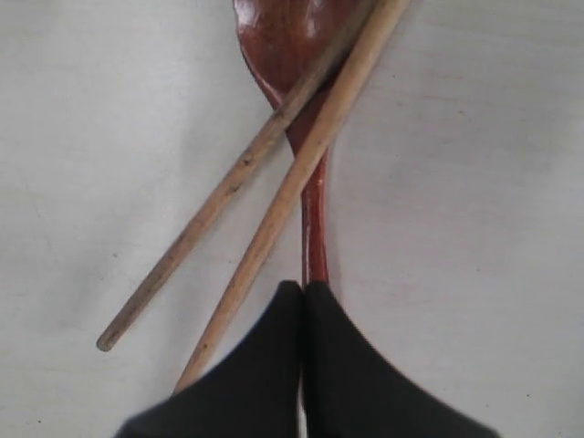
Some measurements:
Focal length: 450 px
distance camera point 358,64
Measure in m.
Around 0.133 m.
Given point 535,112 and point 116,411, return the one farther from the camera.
Point 116,411.
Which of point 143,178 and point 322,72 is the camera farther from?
Point 143,178.
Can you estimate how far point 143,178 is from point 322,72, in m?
Around 0.073 m.
